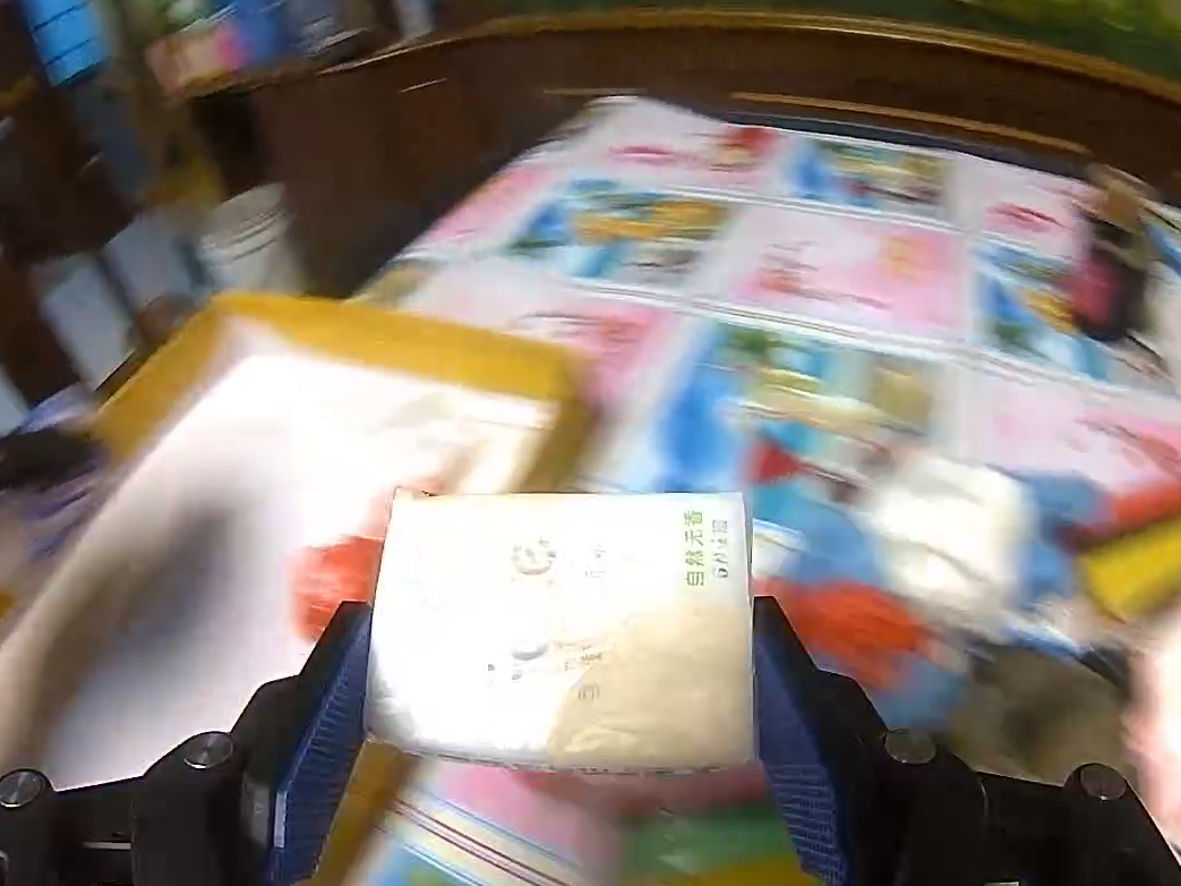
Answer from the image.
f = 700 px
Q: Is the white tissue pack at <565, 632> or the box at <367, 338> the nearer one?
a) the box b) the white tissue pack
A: b)
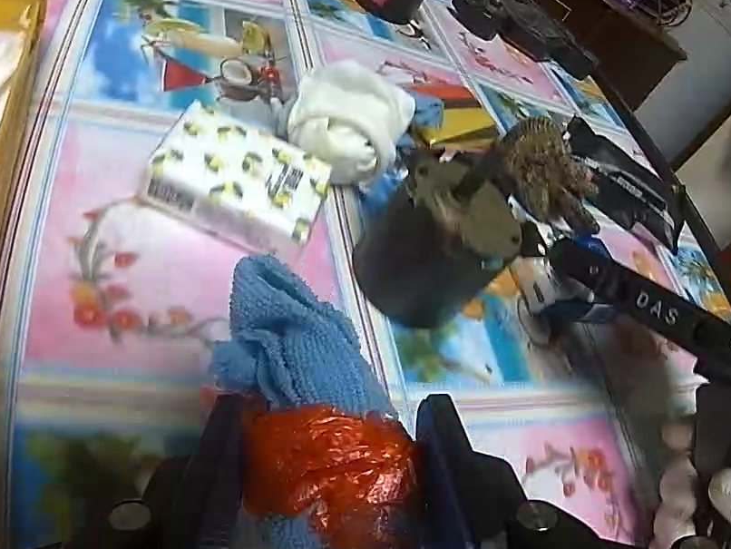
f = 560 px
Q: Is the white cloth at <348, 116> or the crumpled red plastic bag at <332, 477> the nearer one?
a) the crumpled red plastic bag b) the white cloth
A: a)
